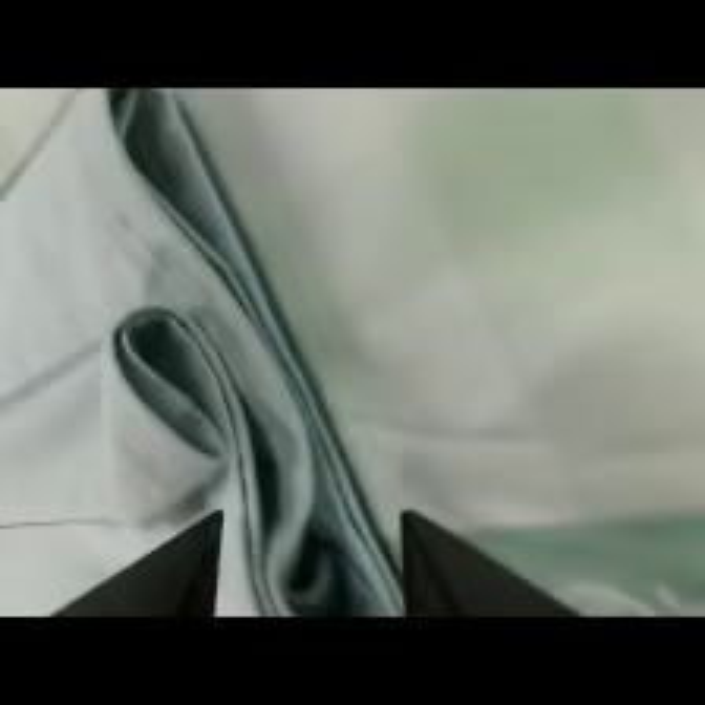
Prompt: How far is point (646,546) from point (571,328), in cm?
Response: 5.1

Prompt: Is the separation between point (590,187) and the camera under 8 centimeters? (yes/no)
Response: no

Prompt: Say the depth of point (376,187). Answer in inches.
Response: 6.3

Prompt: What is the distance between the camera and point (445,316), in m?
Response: 0.161

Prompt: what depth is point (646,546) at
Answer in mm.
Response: 155

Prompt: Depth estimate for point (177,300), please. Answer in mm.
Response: 225

